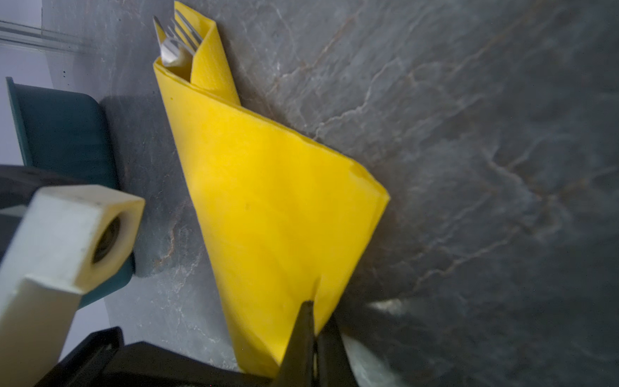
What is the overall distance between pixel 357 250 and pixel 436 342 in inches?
1.35

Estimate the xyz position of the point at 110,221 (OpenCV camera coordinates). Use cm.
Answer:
(-7.6, 1.0, 9.3)

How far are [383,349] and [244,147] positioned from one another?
8.9 centimetres

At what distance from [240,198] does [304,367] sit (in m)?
0.067

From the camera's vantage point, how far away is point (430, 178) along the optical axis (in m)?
0.067

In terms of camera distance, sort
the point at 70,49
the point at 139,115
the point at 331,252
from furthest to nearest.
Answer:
the point at 70,49 > the point at 139,115 > the point at 331,252

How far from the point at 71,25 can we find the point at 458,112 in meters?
0.481

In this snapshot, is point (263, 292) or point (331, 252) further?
point (263, 292)

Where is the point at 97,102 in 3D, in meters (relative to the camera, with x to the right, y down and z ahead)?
(-0.259, -0.105, 0.290)

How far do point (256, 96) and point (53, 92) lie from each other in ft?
0.912

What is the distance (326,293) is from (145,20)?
0.683 ft

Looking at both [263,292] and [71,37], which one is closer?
[263,292]

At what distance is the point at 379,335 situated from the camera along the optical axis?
8.8cm

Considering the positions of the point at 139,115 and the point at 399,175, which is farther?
the point at 139,115

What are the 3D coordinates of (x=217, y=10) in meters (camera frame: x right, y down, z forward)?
(-0.045, -0.084, 0.112)

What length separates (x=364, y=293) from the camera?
8.9cm

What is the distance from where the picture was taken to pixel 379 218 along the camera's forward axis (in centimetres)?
7.9

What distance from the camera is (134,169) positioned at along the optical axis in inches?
9.42

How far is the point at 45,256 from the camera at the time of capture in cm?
7.7

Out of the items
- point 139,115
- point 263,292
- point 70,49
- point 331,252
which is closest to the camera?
point 331,252

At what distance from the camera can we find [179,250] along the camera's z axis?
198mm

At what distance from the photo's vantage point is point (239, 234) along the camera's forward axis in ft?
0.379

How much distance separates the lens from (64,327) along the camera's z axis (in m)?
0.102
